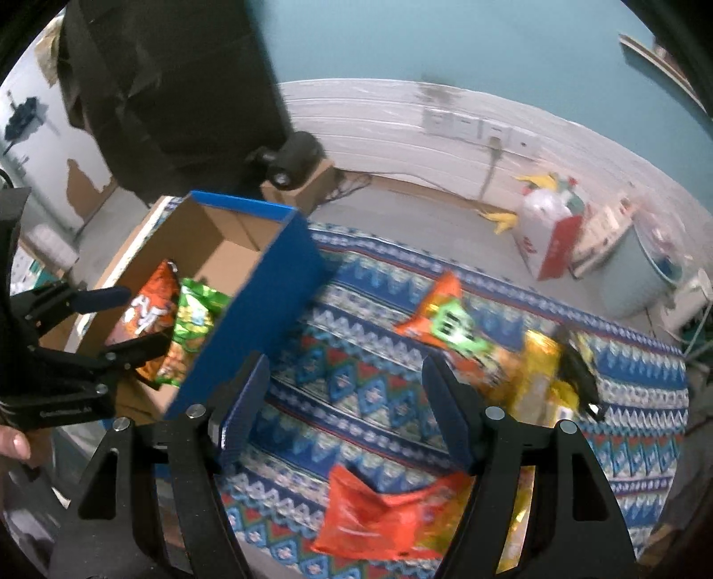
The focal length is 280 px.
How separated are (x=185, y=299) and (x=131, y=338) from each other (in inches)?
3.80

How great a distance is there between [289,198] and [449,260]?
0.696 metres

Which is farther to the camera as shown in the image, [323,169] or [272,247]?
[323,169]

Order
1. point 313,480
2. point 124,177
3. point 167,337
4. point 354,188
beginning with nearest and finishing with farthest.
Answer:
1. point 167,337
2. point 313,480
3. point 124,177
4. point 354,188

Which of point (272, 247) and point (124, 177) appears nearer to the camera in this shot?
point (272, 247)

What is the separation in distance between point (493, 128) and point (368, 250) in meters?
0.594

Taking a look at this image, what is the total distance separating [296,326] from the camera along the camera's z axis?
1.030 ft

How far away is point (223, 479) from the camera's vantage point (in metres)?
0.222

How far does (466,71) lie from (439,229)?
19.81 inches

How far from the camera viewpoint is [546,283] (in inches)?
26.07

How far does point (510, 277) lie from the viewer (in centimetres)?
70.6

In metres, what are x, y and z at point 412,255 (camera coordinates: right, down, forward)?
(0.082, -0.040, 0.327)

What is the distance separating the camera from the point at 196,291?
31.4 centimetres

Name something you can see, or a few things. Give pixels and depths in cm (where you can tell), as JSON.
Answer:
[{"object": "dark curtain", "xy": [170, 89], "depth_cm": 45.3}, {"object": "red-orange bag", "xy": [383, 517], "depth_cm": 17.4}, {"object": "green snack bag", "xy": [192, 325], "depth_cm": 29.0}, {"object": "patterned cloth", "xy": [624, 401]}, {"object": "yellow packet", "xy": [535, 379], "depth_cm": 18.7}, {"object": "carton", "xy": [315, 189], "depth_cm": 92.4}]

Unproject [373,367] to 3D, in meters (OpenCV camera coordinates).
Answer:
(0.031, 0.085, 0.285)

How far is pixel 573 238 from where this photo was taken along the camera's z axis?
1.696 feet

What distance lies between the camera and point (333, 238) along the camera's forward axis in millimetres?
373

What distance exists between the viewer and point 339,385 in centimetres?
27.6
